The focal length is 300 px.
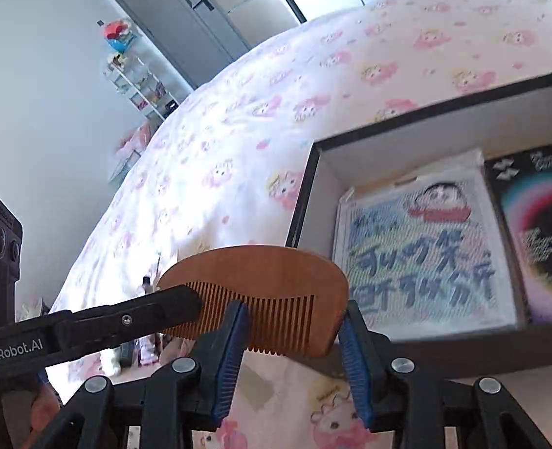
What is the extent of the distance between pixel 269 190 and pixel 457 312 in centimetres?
35.1

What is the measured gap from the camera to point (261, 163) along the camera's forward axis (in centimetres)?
56.0

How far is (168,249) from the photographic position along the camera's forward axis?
56.2cm

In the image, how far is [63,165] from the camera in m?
1.842

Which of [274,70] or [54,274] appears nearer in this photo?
[274,70]

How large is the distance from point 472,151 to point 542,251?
0.145 m

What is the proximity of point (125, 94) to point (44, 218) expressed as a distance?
1257 mm

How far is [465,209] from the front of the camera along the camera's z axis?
236 millimetres

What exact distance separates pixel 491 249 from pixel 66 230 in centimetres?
238.8

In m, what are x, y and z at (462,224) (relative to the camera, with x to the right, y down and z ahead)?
(0.165, 0.000, 0.230)

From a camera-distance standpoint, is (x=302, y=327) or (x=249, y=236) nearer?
(x=302, y=327)

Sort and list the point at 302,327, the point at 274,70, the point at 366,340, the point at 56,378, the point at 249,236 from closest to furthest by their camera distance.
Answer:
1. the point at 366,340
2. the point at 302,327
3. the point at 249,236
4. the point at 56,378
5. the point at 274,70

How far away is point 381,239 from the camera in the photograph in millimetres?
281

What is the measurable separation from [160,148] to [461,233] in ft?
3.411

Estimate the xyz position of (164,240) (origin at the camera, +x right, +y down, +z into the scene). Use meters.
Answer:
(-0.230, 0.033, 0.588)

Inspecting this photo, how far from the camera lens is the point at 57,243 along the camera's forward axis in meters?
1.782

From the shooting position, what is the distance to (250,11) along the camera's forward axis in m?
1.695

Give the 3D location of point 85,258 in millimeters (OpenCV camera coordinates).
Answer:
(-612, 107, 825)

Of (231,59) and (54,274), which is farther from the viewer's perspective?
(231,59)

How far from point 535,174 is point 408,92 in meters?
0.300

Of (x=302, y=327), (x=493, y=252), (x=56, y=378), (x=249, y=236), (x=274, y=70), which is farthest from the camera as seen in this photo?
(x=274, y=70)

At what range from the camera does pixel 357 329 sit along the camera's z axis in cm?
9.5

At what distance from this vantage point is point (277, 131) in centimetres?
60.0
